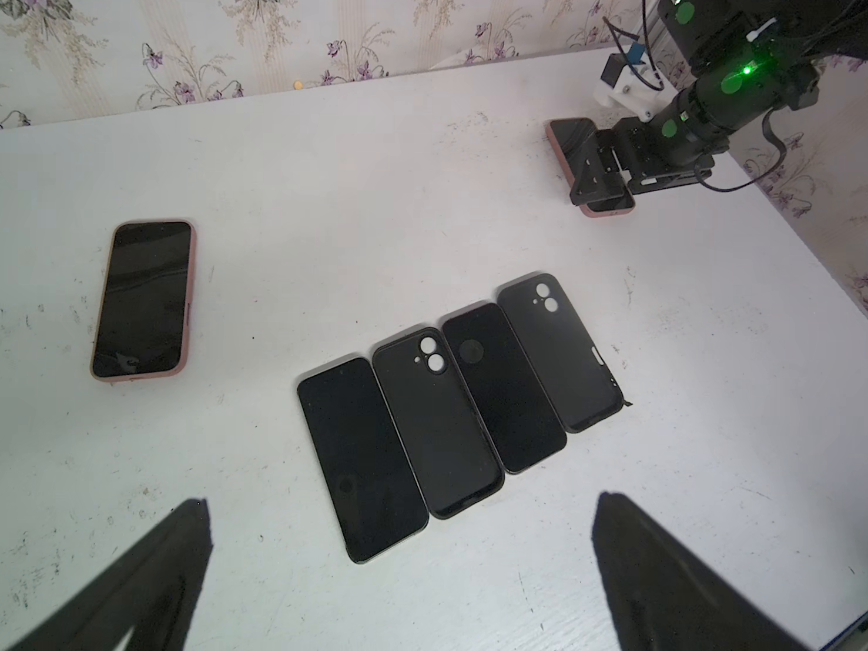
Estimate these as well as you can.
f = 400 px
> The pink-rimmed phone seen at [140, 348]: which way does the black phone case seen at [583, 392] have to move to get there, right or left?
left
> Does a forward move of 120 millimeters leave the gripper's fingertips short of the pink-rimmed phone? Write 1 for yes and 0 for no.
1
